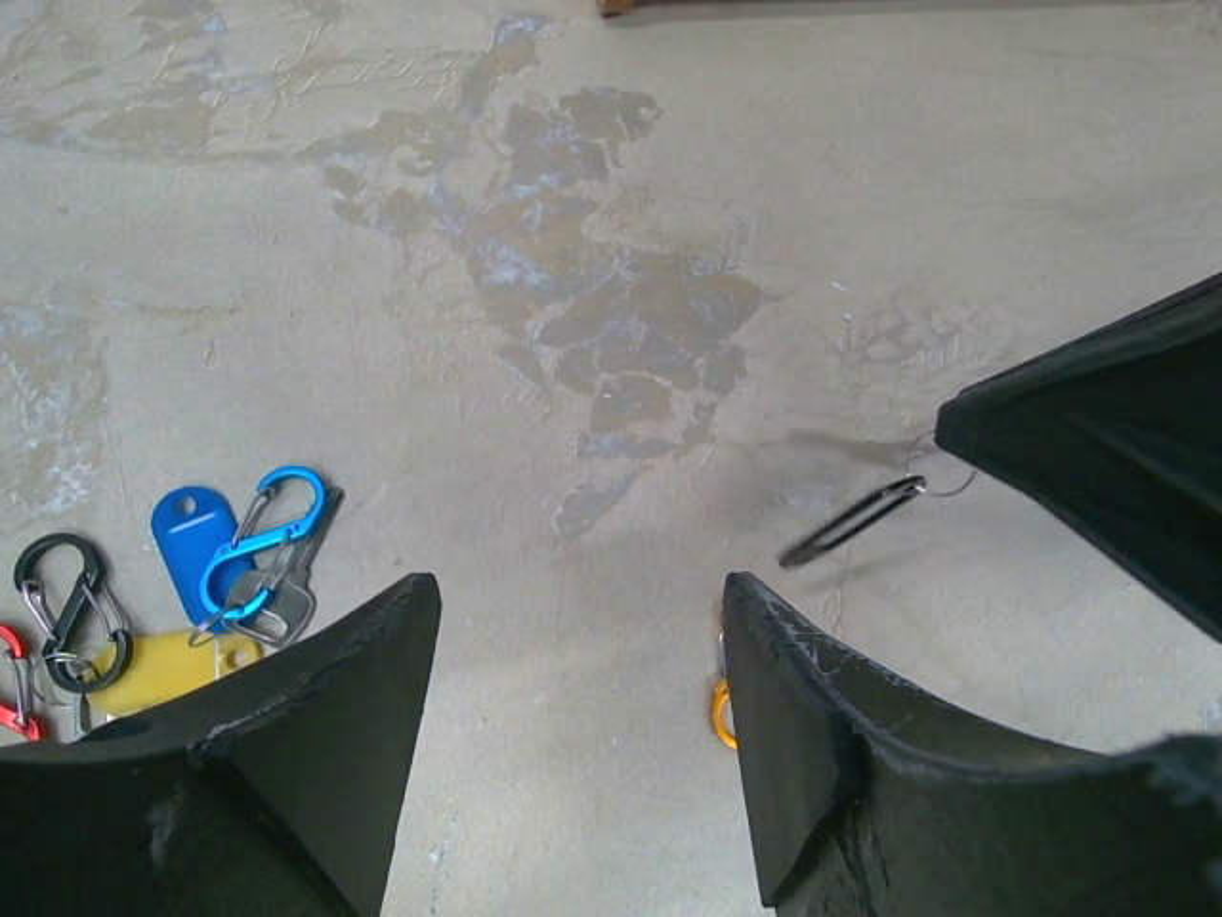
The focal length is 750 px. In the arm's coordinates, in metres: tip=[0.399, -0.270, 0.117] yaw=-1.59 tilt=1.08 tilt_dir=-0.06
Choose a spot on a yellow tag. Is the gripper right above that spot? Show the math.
Yellow tag: pixel (167, 669)
Going straight down, the gripper lands at: (563, 615)
Error right in the picture: about -0.120 m
Error up in the picture: about -0.018 m
Picture right, in the arm's axes = (cos(yaw), sin(yaw)) = (cos(-1.59), sin(-1.59)) = (-0.019, -1.000)
Picture up, in the arm's axes = (-sin(yaw), cos(yaw)) = (1.000, -0.019)
Move = error right * picture right + error up * picture up = -0.120 * (-0.019, -1.000) + (-0.018) * (1.000, -0.019) = (-0.016, 0.120) m
Goal = tip + move = (0.399, -0.270) + (-0.016, 0.120) = (0.383, -0.150) m
Distance to move = sqrt((-0.016)^2 + 0.120^2) = 0.121 m
Lined up (within 0.02 m)? 0.121 >= 0.02, so no
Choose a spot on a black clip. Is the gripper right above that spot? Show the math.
Black clip: pixel (888, 497)
Going straight down, the gripper lands at: (563, 615)
Error right in the picture: about 0.114 m
Error up in the picture: about 0.042 m
Picture right, in the arm's axes = (cos(yaw), sin(yaw)) = (cos(-1.59), sin(-1.59)) = (-0.019, -1.000)
Picture up, in the arm's axes = (-sin(yaw), cos(yaw)) = (1.000, -0.019)
Move = error right * picture right + error up * picture up = 0.114 * (-0.019, -1.000) + 0.042 * (1.000, -0.019) = (0.040, -0.115) m
Goal = tip + move = (0.399, -0.270) + (0.040, -0.115) = (0.439, -0.385) m
Distance to move = sqrt(0.040^2 + (-0.115)^2) = 0.122 m
Lined up (within 0.02 m)? 0.122 >= 0.02, so no
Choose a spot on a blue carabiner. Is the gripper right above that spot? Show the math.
Blue carabiner: pixel (302, 526)
Going straight down, the gripper lands at: (563, 615)
Error right in the picture: about -0.083 m
Error up in the picture: about 0.026 m
Picture right, in the arm's axes = (cos(yaw), sin(yaw)) = (cos(-1.59), sin(-1.59)) = (-0.019, -1.000)
Picture up, in the arm's axes = (-sin(yaw), cos(yaw)) = (1.000, -0.019)
Move = error right * picture right + error up * picture up = -0.083 * (-0.019, -1.000) + 0.026 * (1.000, -0.019) = (0.028, 0.083) m
Goal = tip + move = (0.399, -0.270) + (0.028, 0.083) = (0.427, -0.187) m
Distance to move = sqrt(0.028^2 + 0.083^2) = 0.088 m
Lined up (within 0.02 m)? 0.088 >= 0.02, so no
